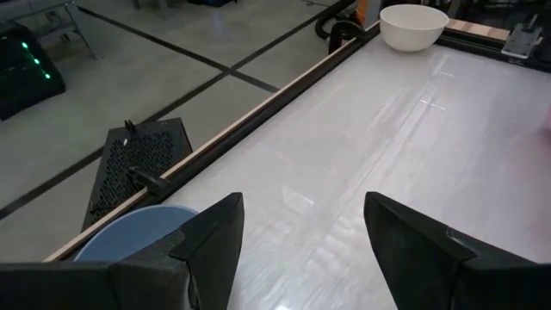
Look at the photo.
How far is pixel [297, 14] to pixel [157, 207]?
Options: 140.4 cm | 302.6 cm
302.6 cm
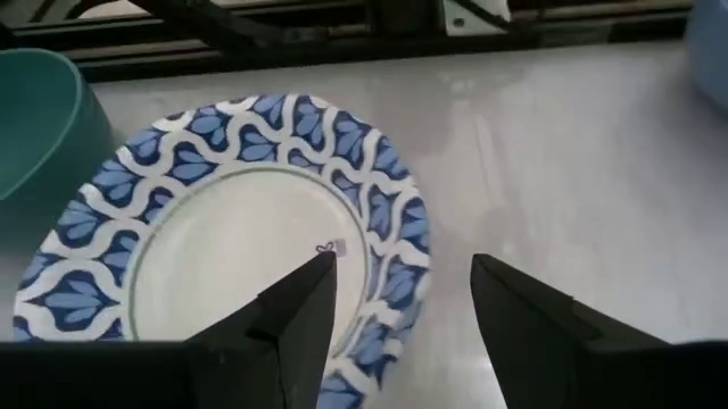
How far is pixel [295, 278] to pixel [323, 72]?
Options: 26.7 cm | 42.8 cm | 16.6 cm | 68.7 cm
26.7 cm
